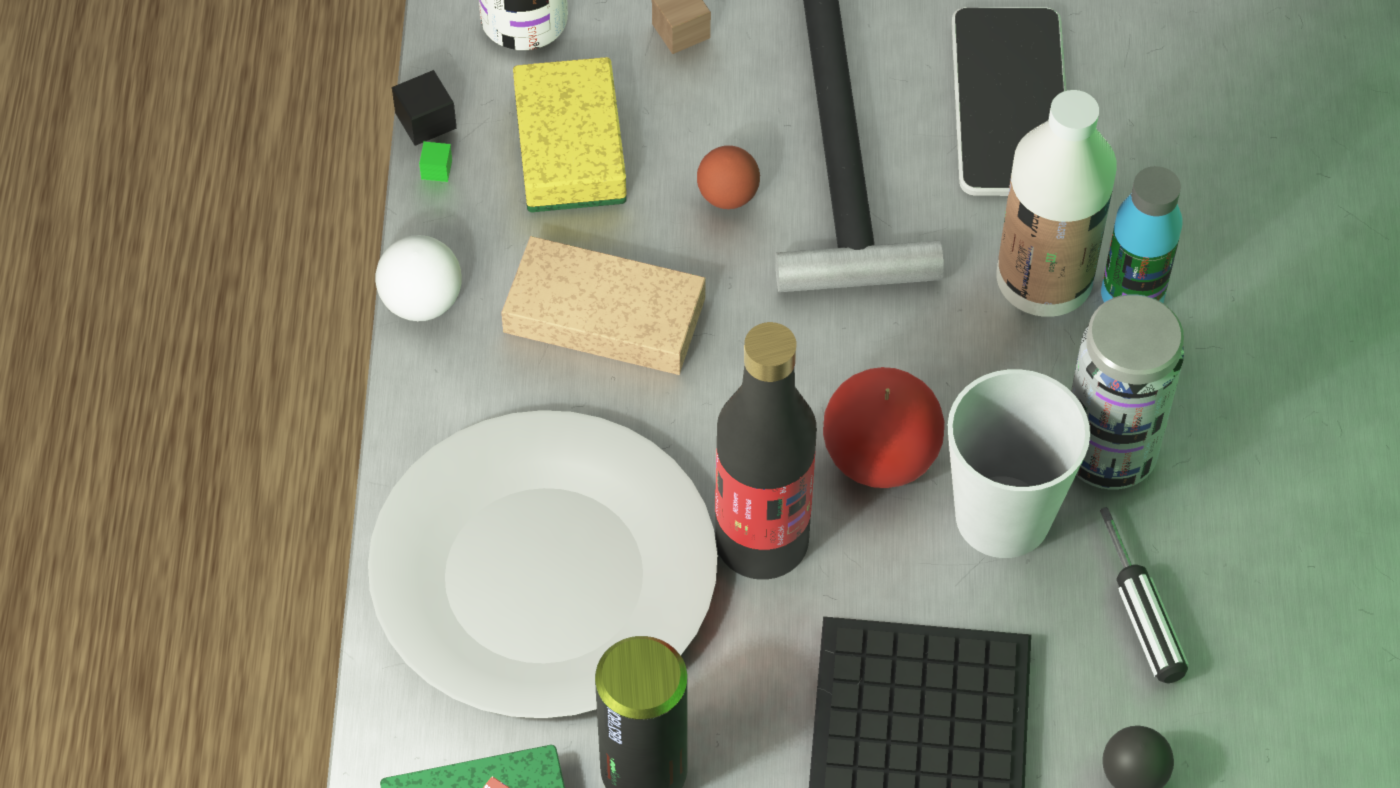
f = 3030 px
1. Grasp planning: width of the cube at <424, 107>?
roughly 0.04 meters
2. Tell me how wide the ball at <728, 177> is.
roughly 0.04 meters
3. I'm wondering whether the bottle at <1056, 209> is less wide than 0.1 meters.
yes
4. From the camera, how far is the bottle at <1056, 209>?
roughly 1.92 meters
